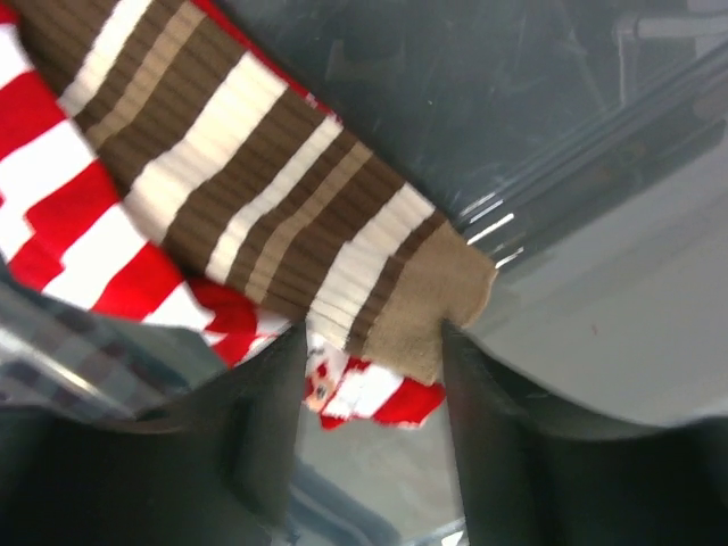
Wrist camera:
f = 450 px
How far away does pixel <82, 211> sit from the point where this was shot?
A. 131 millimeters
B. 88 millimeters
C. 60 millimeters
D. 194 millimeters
A. 131 millimeters
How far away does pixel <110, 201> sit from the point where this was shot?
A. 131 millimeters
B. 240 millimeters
A. 131 millimeters
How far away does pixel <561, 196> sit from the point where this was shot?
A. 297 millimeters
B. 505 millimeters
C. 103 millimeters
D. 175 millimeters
D. 175 millimeters
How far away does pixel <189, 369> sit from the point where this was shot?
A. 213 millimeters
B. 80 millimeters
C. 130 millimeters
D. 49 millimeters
A. 213 millimeters
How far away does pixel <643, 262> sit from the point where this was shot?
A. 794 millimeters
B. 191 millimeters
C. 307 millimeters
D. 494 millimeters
B. 191 millimeters
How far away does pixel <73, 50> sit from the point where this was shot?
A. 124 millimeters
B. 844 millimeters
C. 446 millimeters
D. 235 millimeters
A. 124 millimeters
